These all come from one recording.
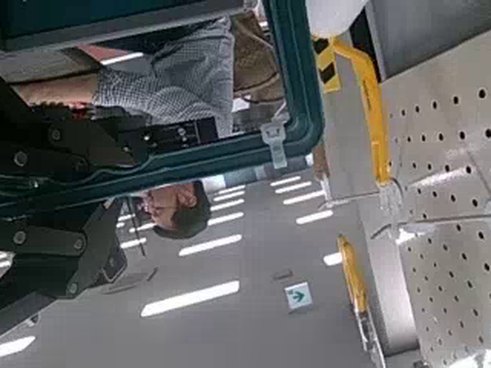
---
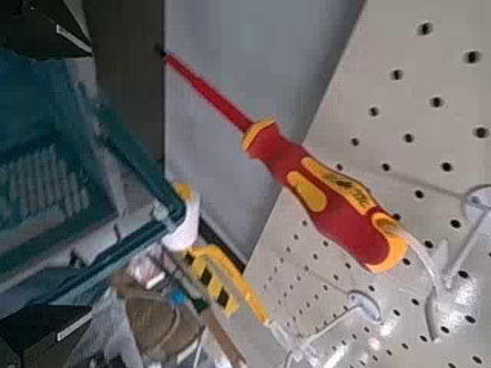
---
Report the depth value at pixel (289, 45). around 1 foot
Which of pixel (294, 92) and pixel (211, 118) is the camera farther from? pixel (211, 118)
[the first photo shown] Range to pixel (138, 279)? around 12 feet
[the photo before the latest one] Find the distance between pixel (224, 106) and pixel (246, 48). around 2 feet
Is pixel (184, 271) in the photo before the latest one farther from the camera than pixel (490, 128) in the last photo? yes
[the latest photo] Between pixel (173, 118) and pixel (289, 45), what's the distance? around 1 foot
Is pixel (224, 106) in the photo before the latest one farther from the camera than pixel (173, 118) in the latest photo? yes
